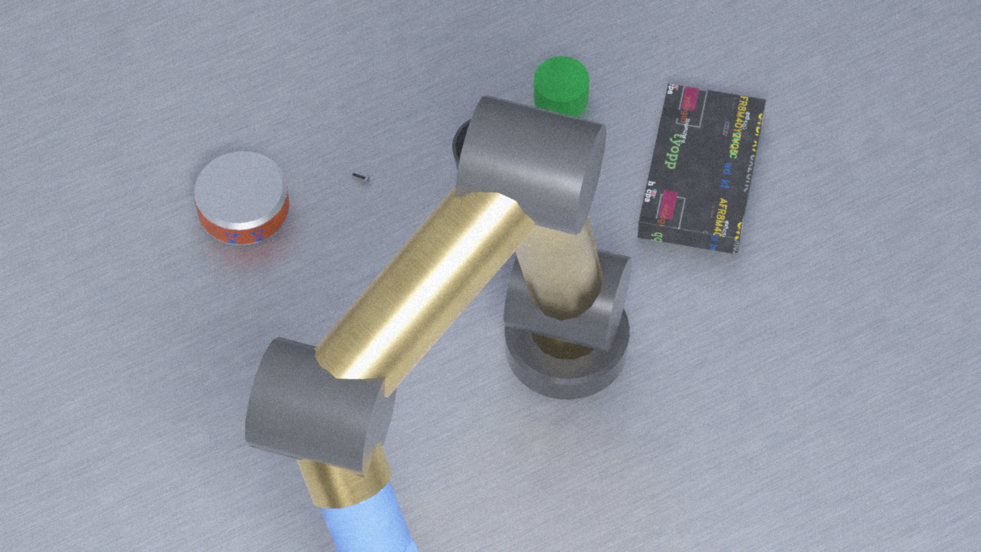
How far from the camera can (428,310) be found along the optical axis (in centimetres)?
214.3

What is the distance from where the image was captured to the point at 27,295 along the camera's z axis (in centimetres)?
264.9

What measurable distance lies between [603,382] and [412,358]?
1.473 feet

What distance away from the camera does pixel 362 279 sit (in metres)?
2.654

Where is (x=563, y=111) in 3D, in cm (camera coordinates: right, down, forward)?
(6.8, -15.4, 272.9)

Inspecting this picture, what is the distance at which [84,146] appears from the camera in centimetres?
273.1

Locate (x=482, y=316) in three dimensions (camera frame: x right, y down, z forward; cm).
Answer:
(-0.7, 3.6, 263.3)

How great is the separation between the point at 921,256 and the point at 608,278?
33.9 centimetres

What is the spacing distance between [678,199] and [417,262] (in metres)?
0.570

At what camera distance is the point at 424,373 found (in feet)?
8.540

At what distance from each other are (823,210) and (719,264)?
0.114 metres

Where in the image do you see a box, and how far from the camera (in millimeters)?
(701, 169), 2678 millimeters

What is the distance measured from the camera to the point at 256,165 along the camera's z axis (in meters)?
2.677

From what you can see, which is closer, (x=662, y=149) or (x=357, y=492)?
(x=357, y=492)

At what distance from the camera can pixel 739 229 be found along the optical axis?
264.4 centimetres

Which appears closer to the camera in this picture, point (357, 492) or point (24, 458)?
point (357, 492)

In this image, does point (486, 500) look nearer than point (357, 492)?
No

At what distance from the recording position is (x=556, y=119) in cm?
213.6
